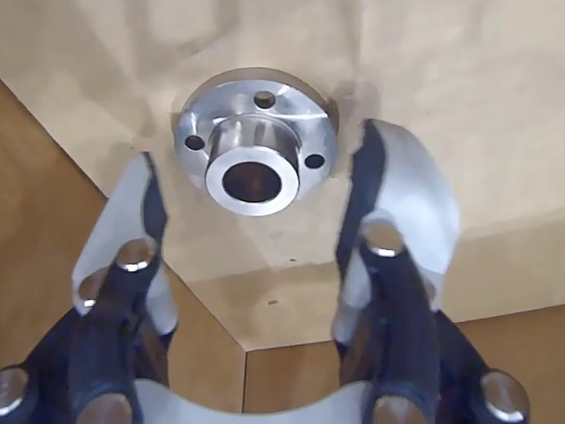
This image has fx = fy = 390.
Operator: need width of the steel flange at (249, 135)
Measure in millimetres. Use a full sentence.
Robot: The span of the steel flange at (249, 135) from edge to edge is 52 millimetres.
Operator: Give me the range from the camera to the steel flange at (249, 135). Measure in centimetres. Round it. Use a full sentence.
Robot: The steel flange at (249, 135) is at a depth of 12 centimetres.
